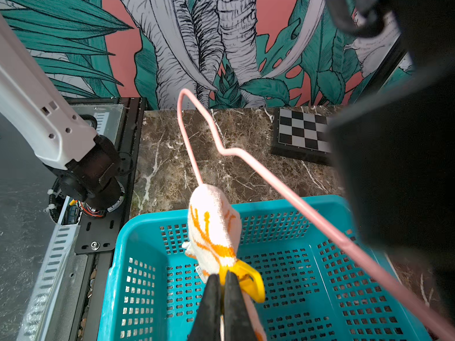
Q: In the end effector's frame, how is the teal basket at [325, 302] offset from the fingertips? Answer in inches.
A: Right: 6.7 inches, down: 9.0 inches and forward: 5.2 inches.
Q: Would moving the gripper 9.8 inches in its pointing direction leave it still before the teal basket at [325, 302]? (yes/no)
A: No.
